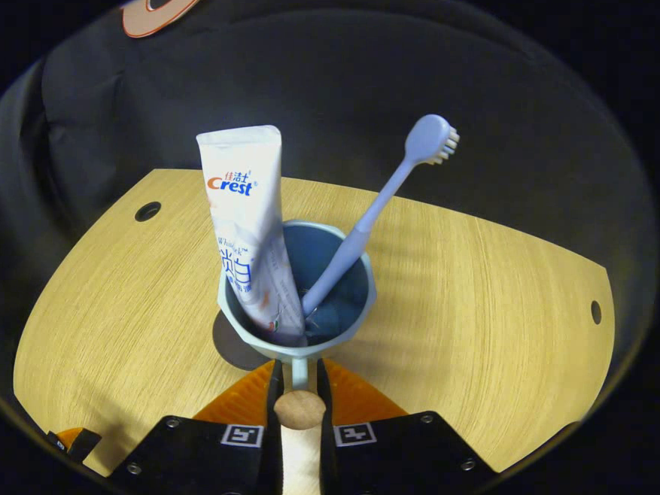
Looking at this photo, what's the depth of the spot at (328, 137)?
[A] 17 cm
[B] 52 cm
[C] 30 cm
[C] 30 cm
Find the distance between the spot at (295, 100) and the camera.
[A] 44 cm
[B] 14 cm
[C] 25 cm
[D] 78 cm
[C] 25 cm
How far is the spot at (404, 253) to the spot at (274, 84)?
[A] 18 cm
[B] 46 cm
[C] 29 cm
[D] 73 cm
[C] 29 cm
Please identify which of the spot at (393, 363) and the spot at (381, 250) is nearest the camera.
[A] the spot at (381, 250)
[B] the spot at (393, 363)
[B] the spot at (393, 363)
Range to the spot at (433, 236)?
[A] 30 cm
[B] 14 cm
[A] 30 cm
Give the depth of the spot at (404, 253) relative to the camera.
[A] 7 cm
[B] 28 cm
[C] 18 cm
[D] 11 cm
[B] 28 cm
